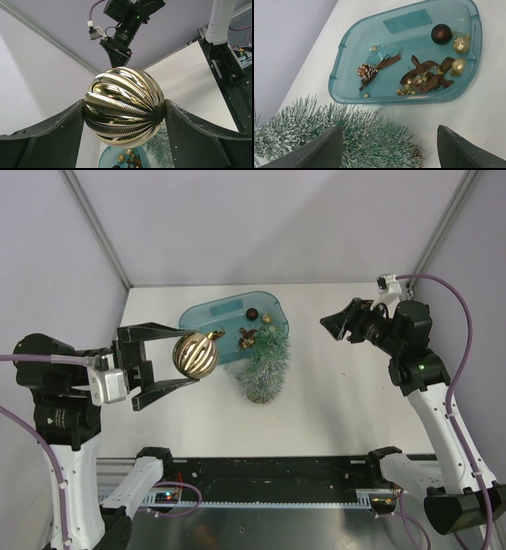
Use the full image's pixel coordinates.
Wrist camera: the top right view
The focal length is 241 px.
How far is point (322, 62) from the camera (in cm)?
81.2
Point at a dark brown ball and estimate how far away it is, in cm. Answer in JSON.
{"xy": [441, 33], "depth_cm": 54.8}
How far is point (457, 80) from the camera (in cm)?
43.1
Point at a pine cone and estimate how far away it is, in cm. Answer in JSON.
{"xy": [365, 70], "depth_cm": 63.5}
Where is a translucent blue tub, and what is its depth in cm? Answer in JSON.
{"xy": [376, 46], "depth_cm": 69.3}
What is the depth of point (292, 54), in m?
0.88
